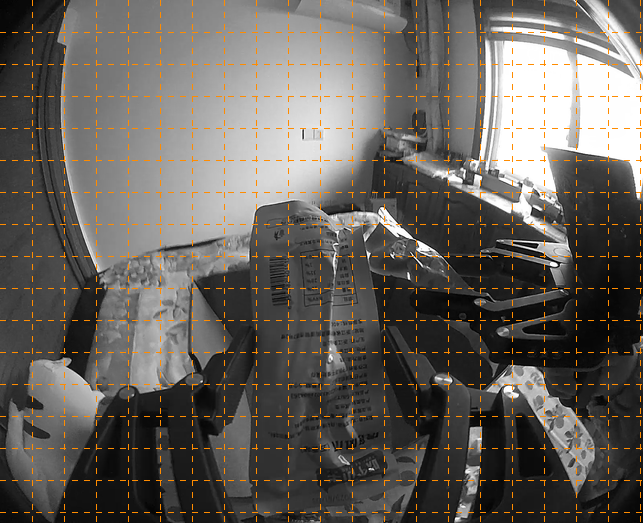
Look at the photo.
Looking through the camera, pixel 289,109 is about 151.5cm away.
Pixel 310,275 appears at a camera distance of 11.6cm.
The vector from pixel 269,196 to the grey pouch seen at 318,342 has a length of 186.7cm.
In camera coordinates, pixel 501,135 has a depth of 128.9cm.
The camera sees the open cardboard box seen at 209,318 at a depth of 25.3cm.
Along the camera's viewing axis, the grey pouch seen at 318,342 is 10.3cm out.
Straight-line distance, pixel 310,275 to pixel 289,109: 181.5cm.
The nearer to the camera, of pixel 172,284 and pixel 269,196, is pixel 172,284.
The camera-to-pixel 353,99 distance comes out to 163.5cm.
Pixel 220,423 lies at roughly 6.3cm from the camera.
